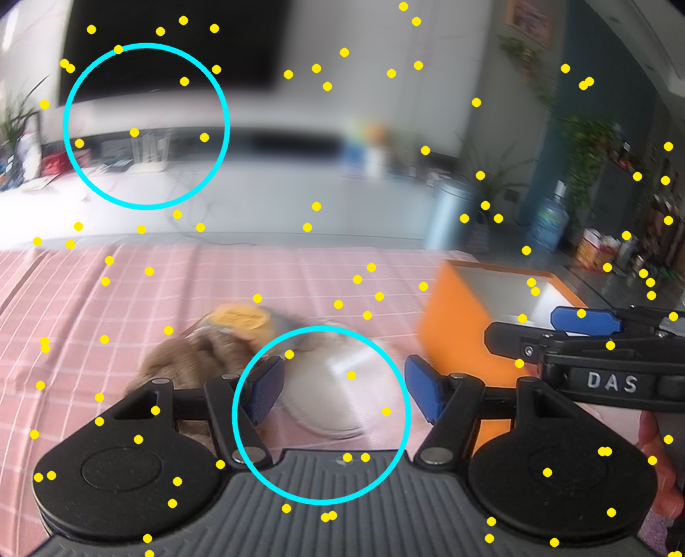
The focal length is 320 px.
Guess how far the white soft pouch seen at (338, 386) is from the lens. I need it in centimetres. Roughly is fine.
33 cm.
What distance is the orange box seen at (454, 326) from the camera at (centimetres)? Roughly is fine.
34 cm.
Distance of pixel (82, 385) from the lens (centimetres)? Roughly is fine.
25 cm.
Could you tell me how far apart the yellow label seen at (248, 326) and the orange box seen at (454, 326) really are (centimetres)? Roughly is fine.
22 cm.
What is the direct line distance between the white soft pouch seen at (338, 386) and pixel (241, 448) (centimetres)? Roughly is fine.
28 cm.
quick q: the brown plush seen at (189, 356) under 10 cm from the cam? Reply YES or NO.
NO.
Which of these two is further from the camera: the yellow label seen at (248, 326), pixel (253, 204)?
Pixel (253, 204).
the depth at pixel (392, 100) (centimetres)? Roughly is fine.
154 cm.
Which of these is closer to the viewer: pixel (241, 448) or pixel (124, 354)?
Pixel (241, 448).
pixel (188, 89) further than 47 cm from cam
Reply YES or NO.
YES.
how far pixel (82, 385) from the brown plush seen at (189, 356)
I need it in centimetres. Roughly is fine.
16 cm.
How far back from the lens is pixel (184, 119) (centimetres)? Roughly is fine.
131 cm.
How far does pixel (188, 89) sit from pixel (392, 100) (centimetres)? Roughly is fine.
107 cm.
